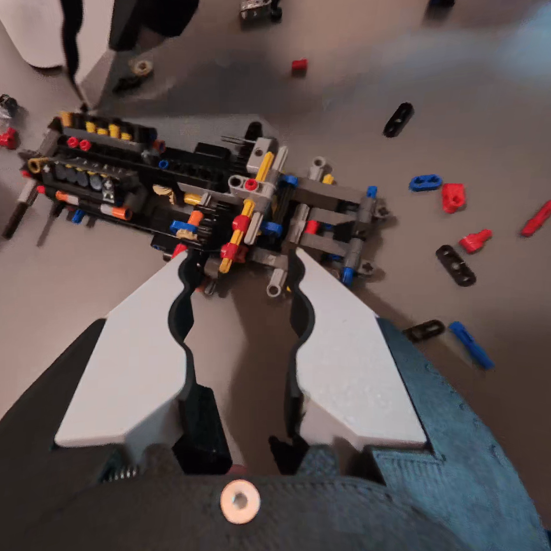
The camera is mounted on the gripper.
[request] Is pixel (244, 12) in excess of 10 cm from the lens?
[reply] Yes
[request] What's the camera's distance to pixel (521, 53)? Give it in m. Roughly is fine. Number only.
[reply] 0.21
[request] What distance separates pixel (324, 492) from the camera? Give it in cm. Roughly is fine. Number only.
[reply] 5
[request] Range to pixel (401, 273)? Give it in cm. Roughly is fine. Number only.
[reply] 17
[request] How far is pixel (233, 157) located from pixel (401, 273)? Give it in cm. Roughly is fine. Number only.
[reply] 11
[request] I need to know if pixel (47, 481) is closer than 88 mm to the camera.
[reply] Yes
